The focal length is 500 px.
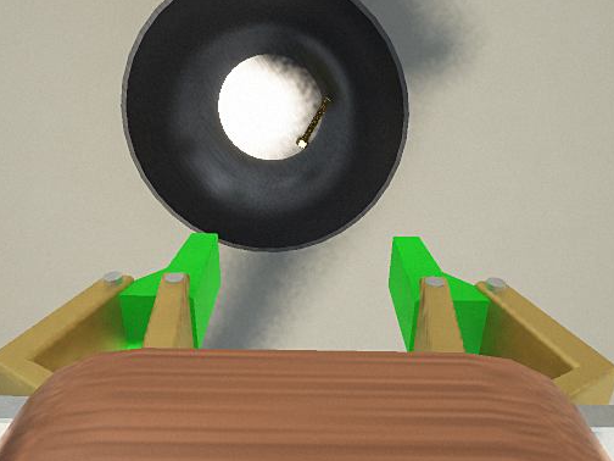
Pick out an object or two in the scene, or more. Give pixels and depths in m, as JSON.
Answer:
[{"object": "bolt", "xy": [313, 123], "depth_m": 0.344}, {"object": "bowl", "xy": [251, 109], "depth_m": 0.347}]

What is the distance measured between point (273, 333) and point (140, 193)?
0.523 ft

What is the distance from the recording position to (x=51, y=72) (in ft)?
1.118

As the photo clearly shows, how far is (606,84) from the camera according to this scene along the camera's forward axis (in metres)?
0.345

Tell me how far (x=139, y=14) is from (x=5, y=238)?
0.205m

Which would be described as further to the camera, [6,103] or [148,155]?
[6,103]

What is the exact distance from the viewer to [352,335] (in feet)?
1.402

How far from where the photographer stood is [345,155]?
13.70 inches

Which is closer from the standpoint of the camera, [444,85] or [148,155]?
[148,155]

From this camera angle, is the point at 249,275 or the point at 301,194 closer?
the point at 301,194

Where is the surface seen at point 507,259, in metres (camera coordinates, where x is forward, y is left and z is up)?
(0.399, -0.161, -0.023)

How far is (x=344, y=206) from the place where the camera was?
13.32 inches

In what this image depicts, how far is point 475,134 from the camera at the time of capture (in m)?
0.359

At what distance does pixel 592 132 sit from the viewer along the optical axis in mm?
358

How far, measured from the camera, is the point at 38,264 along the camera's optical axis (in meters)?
0.399

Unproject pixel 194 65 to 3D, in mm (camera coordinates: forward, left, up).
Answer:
(326, 74, 108)

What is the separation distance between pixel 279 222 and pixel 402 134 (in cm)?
10.5

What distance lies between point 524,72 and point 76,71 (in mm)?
307
